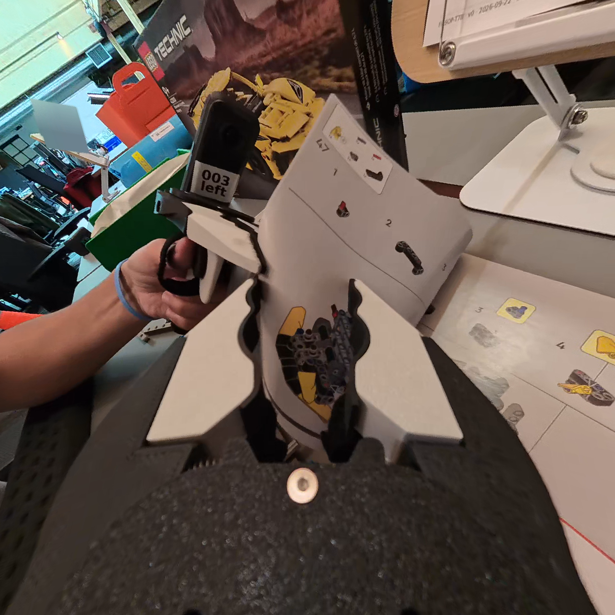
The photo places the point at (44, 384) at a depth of 0.327 m.
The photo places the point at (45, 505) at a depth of 0.251 m.
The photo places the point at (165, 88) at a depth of 0.424 m.
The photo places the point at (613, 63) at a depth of 1.306 m.
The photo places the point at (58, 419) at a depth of 0.328 m.
